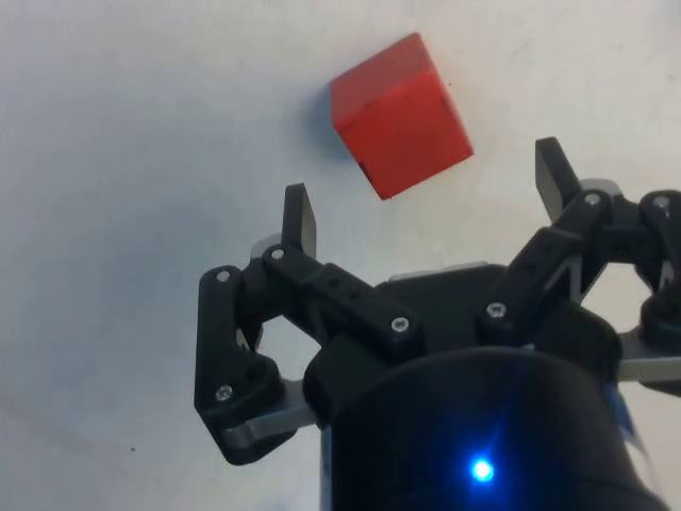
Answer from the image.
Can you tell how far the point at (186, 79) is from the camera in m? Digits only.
0.329
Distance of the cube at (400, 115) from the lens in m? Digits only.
0.288
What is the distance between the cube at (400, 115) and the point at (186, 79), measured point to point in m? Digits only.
0.115
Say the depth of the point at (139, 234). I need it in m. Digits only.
0.383
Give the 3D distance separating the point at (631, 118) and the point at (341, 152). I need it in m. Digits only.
0.155
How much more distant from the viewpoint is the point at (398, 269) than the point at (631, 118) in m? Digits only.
0.056
